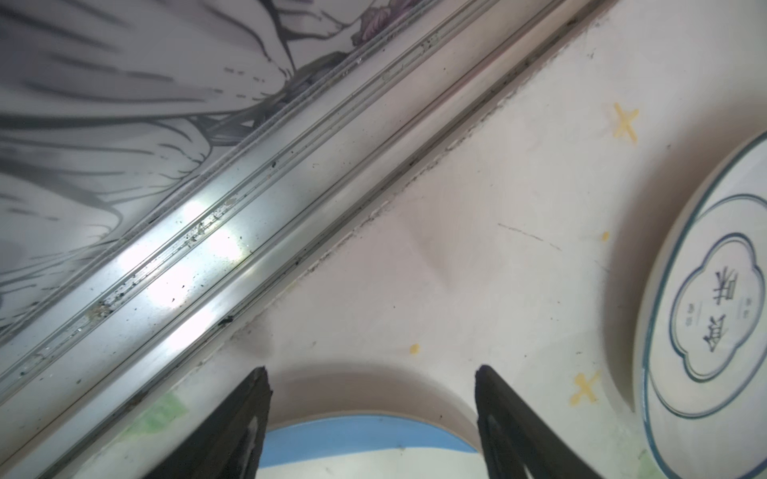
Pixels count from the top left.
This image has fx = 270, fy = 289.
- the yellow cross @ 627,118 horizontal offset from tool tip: 13.0 cm to the right
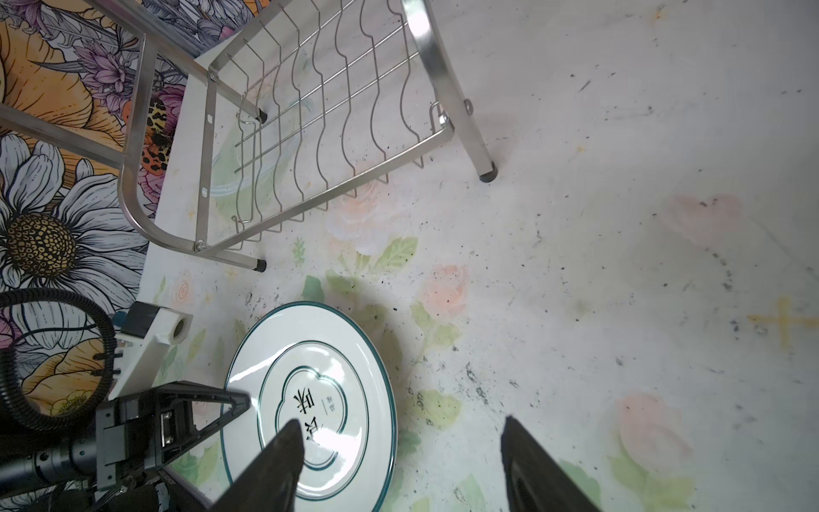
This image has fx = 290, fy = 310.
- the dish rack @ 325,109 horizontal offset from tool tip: 9.6 cm to the left
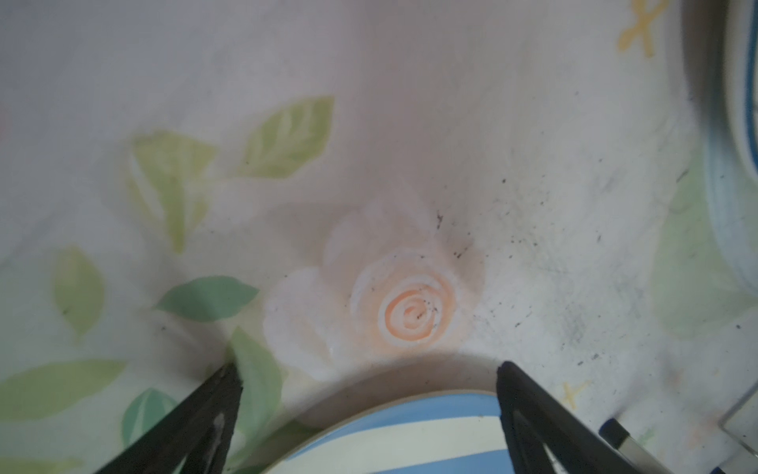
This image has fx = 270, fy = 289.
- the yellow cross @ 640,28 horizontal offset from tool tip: 10.2 cm to the right
